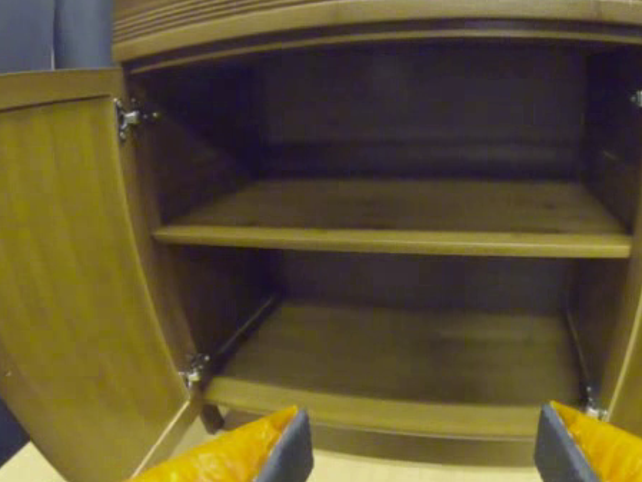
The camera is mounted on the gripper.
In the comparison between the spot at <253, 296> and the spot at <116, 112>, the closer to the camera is the spot at <116, 112>.
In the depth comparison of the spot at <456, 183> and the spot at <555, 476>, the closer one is the spot at <555, 476>.
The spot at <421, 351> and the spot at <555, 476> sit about 600 mm from each other.
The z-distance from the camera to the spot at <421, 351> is 688 mm.
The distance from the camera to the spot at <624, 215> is 389 mm.
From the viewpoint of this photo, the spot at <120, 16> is 408 mm away.
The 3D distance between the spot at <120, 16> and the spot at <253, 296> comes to 563 mm.
